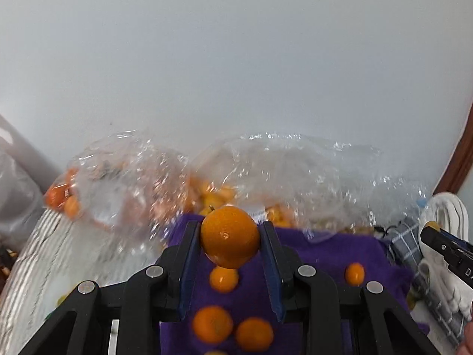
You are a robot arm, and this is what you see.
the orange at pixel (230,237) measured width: 2.8 cm
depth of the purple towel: 23.6 cm
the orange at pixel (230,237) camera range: 10.5 cm
